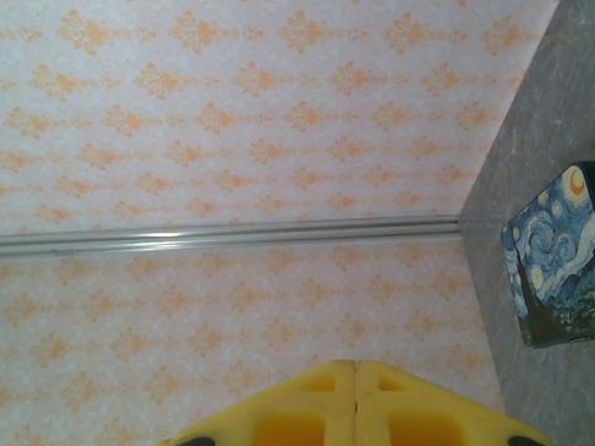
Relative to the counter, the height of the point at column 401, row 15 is 16.7 cm.
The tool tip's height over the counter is 28.4 cm.
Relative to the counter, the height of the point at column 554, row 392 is 0.0 cm.
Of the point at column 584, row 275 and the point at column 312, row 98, the point at column 584, row 275 is lower.
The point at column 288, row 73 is 30.2 cm above the counter.
